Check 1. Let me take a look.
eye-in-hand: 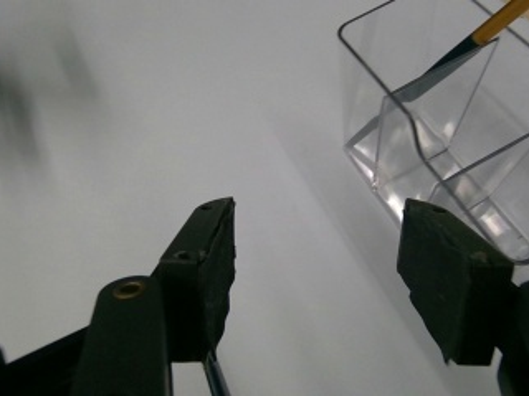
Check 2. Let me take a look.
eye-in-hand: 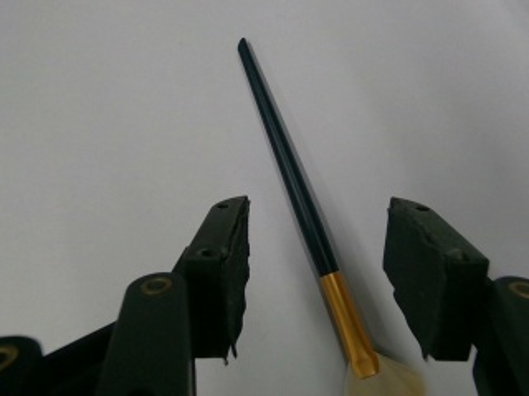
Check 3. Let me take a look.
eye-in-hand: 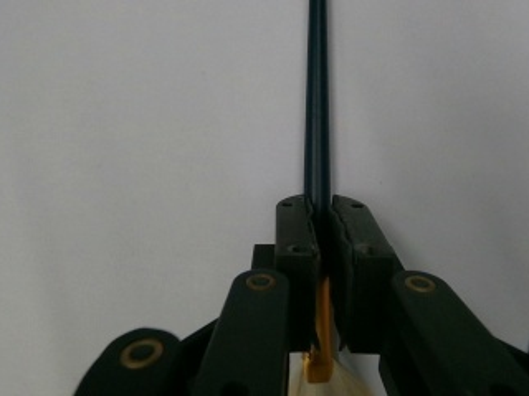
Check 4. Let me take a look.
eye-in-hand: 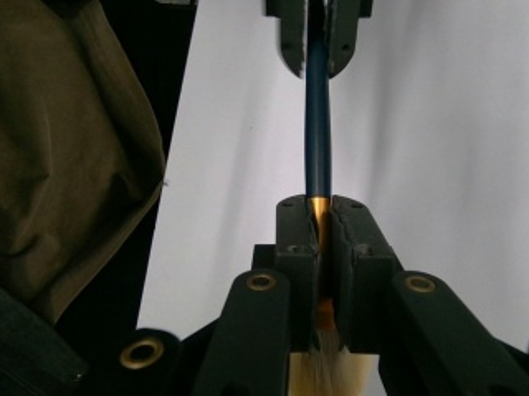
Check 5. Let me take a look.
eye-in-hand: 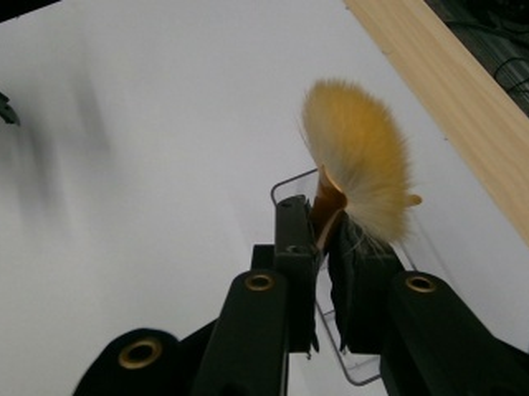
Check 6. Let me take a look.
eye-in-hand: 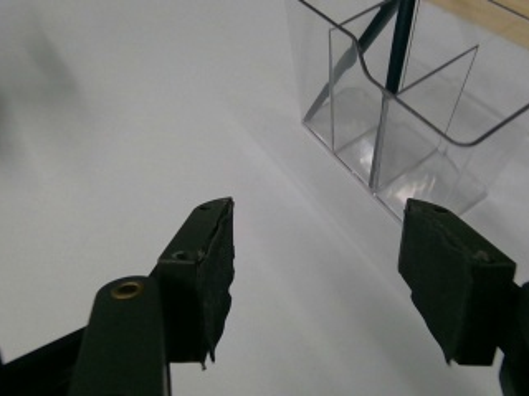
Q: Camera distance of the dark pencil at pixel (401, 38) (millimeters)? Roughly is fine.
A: approximately 184 mm
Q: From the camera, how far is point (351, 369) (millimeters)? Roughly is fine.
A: approximately 180 mm
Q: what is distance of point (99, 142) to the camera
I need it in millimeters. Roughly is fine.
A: approximately 303 mm
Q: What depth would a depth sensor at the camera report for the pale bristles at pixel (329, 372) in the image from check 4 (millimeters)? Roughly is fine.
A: approximately 85 mm
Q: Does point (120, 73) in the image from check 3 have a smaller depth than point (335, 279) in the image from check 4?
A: no
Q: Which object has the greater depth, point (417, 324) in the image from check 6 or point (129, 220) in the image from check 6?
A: point (129, 220) in the image from check 6
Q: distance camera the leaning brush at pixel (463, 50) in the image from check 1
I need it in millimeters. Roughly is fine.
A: approximately 164 mm
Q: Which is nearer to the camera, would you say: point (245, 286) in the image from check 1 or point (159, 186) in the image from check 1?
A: point (245, 286) in the image from check 1
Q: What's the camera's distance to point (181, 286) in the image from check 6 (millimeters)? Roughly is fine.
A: approximately 71 mm
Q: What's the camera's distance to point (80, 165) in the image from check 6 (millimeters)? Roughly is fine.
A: approximately 293 mm
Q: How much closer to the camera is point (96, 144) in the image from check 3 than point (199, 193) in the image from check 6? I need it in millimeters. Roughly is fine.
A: 129 mm
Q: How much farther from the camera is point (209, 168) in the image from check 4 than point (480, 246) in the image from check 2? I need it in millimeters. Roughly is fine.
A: 87 mm
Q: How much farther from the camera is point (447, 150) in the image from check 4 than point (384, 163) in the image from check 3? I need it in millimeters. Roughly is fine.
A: 86 mm
